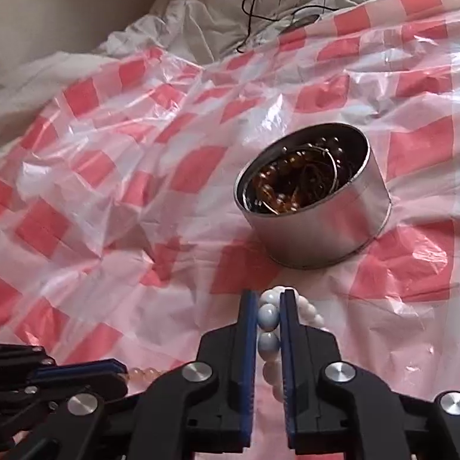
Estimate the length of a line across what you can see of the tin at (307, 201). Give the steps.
Actual size ~ 8.8 cm
Opposite edges: (254, 232), (377, 162)
Size in pixels = sqrt((377 - 254)**2 + (232 - 162)**2) = 142 px
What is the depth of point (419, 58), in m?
0.345
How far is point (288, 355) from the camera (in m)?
0.087
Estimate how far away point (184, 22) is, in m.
0.718
